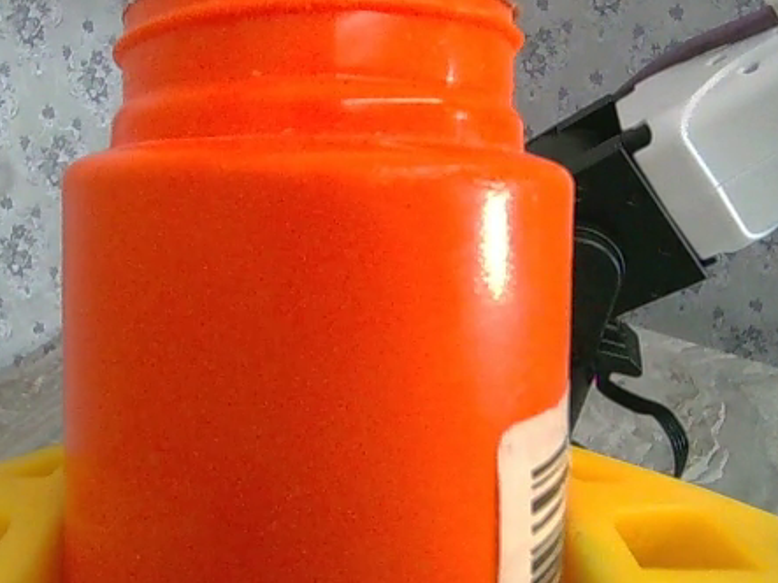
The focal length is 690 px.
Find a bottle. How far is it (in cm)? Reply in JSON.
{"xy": [316, 230], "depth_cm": 4.9}
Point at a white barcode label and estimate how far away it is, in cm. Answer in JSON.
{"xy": [534, 445], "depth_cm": 5.6}
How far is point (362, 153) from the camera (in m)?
0.050
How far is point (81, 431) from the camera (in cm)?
5.9
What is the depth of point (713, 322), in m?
0.665
